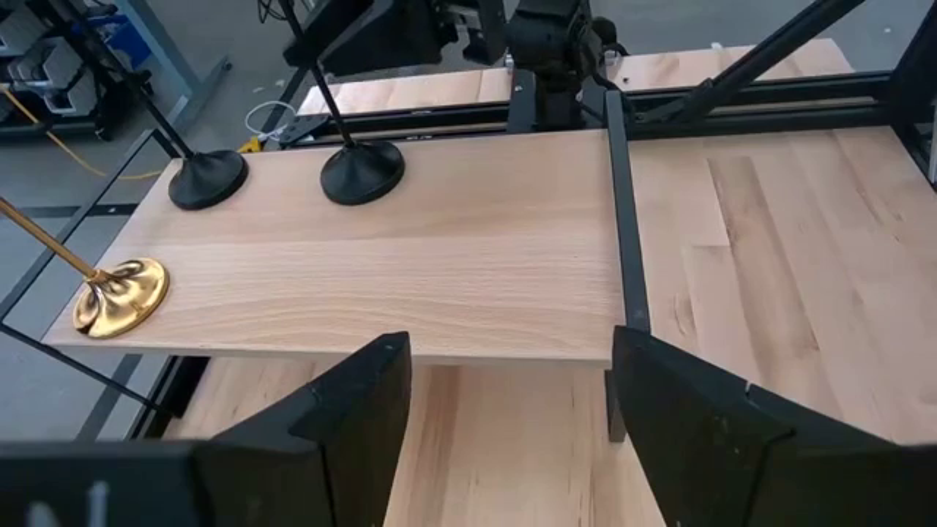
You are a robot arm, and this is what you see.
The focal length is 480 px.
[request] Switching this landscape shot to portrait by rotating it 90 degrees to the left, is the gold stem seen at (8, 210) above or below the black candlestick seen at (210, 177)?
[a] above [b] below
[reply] [b]
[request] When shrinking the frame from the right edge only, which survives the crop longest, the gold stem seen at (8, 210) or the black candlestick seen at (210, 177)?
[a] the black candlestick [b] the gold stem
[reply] [b]
